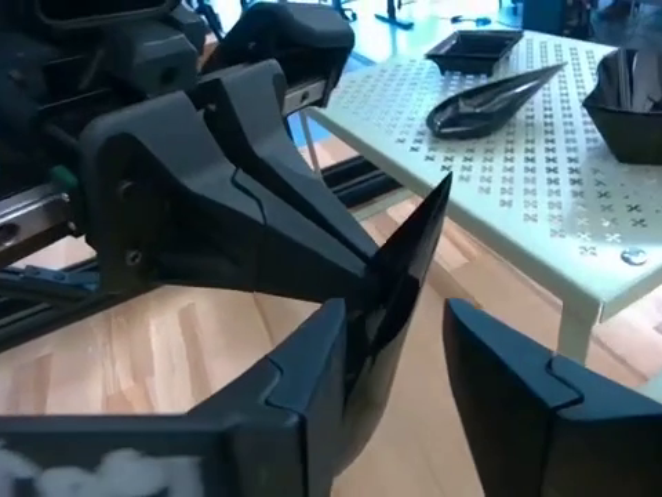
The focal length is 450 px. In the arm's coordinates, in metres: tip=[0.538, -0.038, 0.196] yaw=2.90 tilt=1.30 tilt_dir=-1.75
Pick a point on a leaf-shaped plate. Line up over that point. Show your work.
Leaf-shaped plate: pixel (408, 262)
Spot straight below the gripper: (406, 325)
Gap right in the picture ≈ 0.004 m
Gap up in the picture ≈ 0.009 m
Picture right, in the arm's axes = (cos(yaw), sin(yaw)) = (cos(2.90), sin(2.90)) = (-0.971, 0.239)
Picture up, in the arm's axes = (-sin(yaw), cos(yaw)) = (-0.239, -0.971)
Move = gap right × picture right + gap up × picture up = 0.004 × (-0.971, 0.239) + 0.009 × (-0.239, -0.971) = (-0.006, -0.008) m
Goal = tip + move = (0.538, -0.038) + (-0.006, -0.008) = (0.532, -0.046) m
Distance to move = √((-0.006)² + (-0.008)²) = 0.010 m
Lined up before the move (within 0.02 m)? 0.010 < 0.02, so yes
